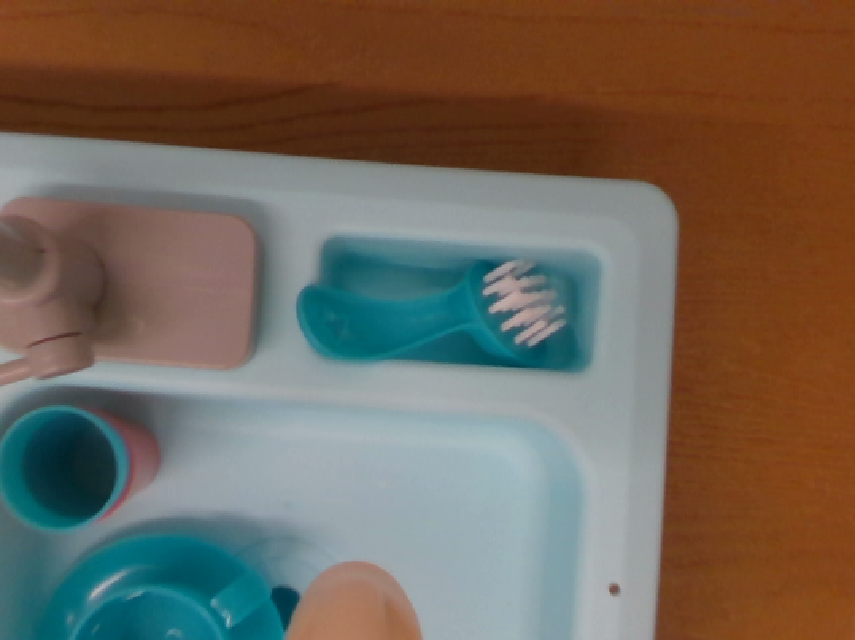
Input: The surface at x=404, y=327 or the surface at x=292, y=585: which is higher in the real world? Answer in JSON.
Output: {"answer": "surface at x=404, y=327"}
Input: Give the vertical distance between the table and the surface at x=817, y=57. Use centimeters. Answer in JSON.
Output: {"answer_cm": 0.0}
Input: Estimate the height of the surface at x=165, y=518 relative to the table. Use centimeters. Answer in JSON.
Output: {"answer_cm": 3.6}
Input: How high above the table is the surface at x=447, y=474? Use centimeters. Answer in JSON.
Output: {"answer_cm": 3.6}
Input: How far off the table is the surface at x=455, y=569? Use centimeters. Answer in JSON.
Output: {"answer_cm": 3.7}
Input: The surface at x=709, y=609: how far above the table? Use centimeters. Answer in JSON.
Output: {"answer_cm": 0.0}
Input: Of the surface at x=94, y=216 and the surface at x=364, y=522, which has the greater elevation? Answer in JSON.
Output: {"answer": "surface at x=94, y=216"}
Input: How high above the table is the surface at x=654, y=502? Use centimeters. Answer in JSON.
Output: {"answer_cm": 9.8}
